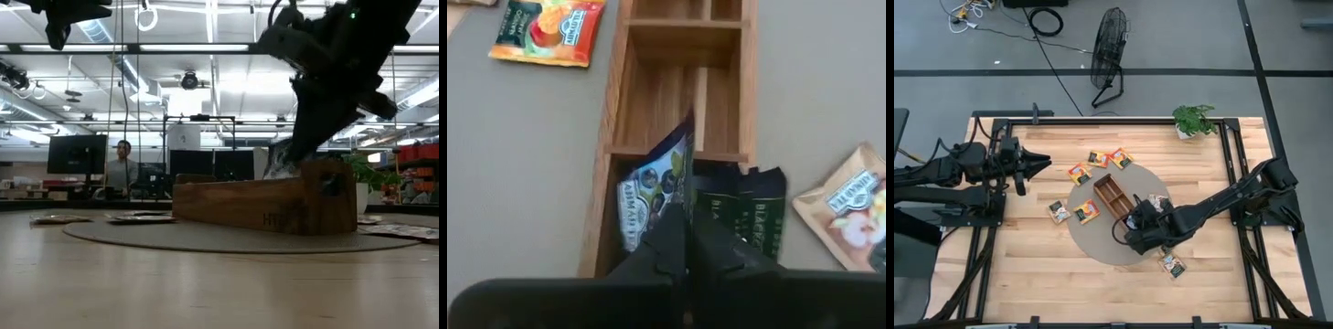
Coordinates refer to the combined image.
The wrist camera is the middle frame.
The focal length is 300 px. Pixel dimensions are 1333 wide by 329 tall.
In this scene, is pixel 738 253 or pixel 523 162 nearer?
pixel 738 253

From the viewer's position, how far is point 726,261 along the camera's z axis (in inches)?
2.57

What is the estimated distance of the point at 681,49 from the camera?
186 millimetres

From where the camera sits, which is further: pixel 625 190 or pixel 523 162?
pixel 523 162

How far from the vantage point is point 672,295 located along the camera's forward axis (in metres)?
0.035

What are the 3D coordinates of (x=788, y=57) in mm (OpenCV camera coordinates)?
(89, -78, 219)

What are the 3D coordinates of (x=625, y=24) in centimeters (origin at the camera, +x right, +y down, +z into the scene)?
(-2.4, -8.1, 17.1)

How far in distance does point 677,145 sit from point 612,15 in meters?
0.160

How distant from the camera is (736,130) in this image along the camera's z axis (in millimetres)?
160

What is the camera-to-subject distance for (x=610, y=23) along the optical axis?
0.762 feet

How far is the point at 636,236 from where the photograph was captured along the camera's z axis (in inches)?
5.29

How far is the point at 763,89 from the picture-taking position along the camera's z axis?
213 millimetres

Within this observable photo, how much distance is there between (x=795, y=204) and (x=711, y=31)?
0.116m

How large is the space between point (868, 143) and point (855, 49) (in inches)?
2.86

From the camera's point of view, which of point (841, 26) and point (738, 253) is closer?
point (738, 253)

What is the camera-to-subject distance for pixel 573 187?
197 mm

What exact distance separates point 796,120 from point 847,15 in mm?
98

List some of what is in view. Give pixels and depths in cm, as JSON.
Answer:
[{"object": "wooden tray", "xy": [678, 91], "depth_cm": 20.4}, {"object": "blue tea sachet", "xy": [655, 194], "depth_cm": 13.2}]
